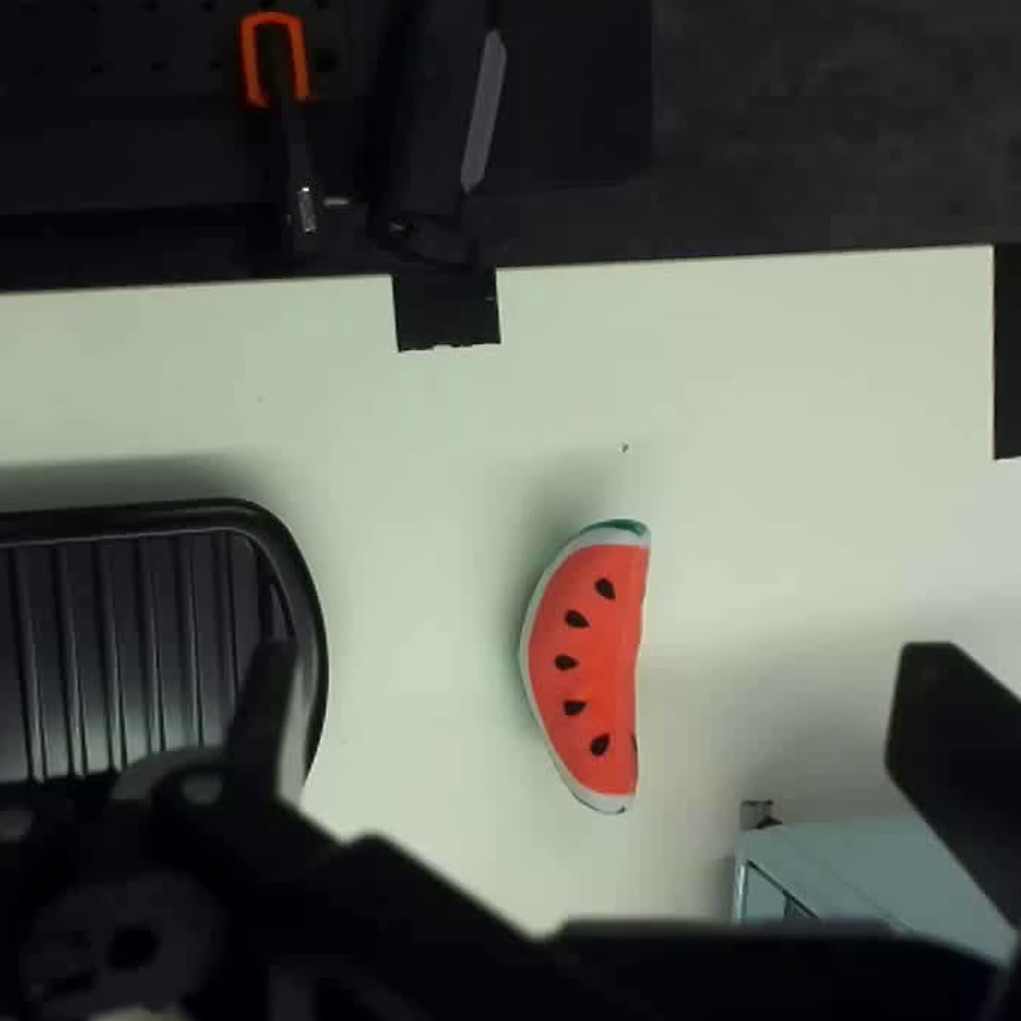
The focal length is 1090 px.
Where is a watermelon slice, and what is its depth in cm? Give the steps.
Pixel: (586, 605)
Endpoints: (574, 793), (588, 528)
Size in pixels = √((588 - 574)² + (793 - 528)²) = 265 px
Physical size ≈ 12.3 cm
Depth = focal length · physical size / size in pixels = 1090 · 12.3 / 265 = 50.6 cm
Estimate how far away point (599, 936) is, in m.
0.10
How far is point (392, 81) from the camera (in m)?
0.49
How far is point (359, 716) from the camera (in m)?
0.53
